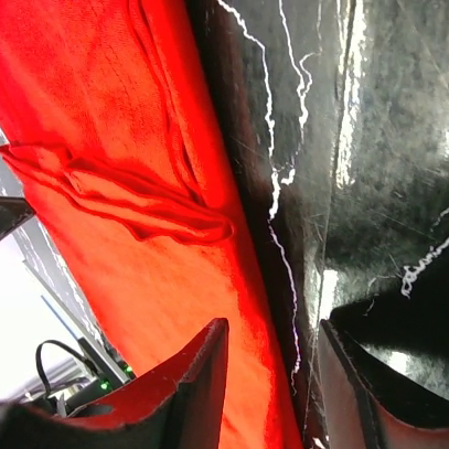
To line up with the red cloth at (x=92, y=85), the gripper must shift left.
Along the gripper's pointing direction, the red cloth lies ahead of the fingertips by 8.0 cm.
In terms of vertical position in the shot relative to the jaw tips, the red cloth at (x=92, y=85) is further up.
